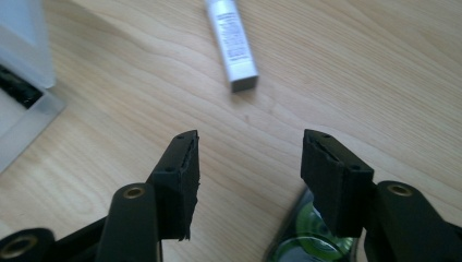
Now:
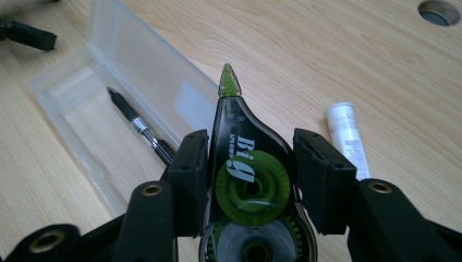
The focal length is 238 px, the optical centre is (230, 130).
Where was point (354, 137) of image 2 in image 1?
[229, 8]
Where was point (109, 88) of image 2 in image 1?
out of view
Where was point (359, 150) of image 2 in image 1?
[234, 22]
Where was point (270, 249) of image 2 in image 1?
moved
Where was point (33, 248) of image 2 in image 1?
on the gripper
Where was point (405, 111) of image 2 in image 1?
out of view
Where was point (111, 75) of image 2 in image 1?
out of view
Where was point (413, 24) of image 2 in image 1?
out of view
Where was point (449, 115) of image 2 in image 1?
out of view
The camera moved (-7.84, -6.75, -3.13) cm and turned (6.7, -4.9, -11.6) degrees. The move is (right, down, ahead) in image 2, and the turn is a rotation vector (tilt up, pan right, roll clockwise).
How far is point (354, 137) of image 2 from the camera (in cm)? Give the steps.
Match in image 1: (229, 8)
Lens distortion: small
Without the rotation = (229, 8) rotated by (-6.7, 4.9, 11.6) degrees = (270, 45)
Shift in y = 45 - 137 = -92 px
Pixels from centre = 45 - 130 = -85 px
Depth = (focal length * move down - pixels from centre * move ahead) / shift = (238 * (-6.75) - (-85) * (-3.13)) / (-92) = (-1606.5 - 266.05) / (-92) = -1872.55 / (-92) = 20.4 cm
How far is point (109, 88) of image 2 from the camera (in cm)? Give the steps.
Match in image 1: out of view, so can't triangulate
Depth ~ 25.4 cm
